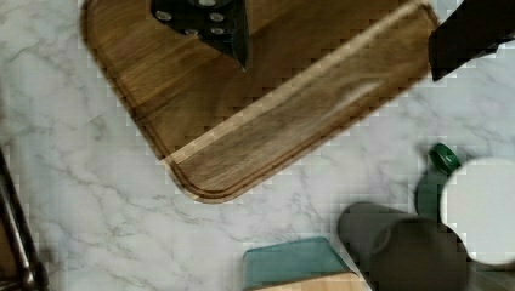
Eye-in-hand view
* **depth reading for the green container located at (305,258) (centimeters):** 40.9
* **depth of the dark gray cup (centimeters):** 44.1
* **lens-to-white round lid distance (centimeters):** 41.1
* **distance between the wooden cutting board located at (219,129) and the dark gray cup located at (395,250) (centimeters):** 25.7
